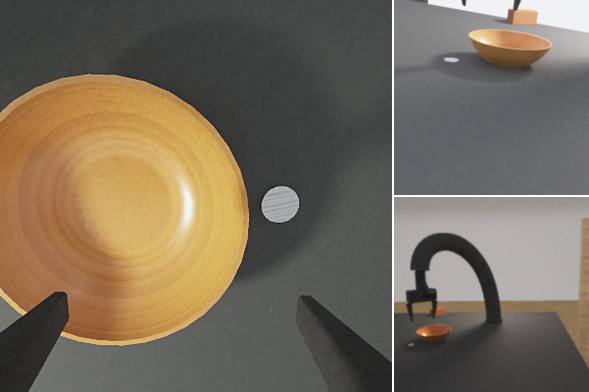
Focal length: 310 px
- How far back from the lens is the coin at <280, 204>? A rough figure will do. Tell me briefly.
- Maybe 203 mm.
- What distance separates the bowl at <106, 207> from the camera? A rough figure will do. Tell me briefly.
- 197 mm from the camera.
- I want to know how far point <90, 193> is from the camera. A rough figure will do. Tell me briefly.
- 194 mm.
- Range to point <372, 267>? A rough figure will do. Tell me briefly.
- Estimated at 220 mm.
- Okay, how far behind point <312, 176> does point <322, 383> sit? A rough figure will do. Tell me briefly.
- Approximately 41 mm.
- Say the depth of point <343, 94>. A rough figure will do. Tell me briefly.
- Roughly 190 mm from the viewpoint.
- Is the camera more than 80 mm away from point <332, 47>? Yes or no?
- Yes.
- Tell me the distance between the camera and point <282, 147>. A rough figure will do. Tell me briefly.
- Depth: 196 mm.
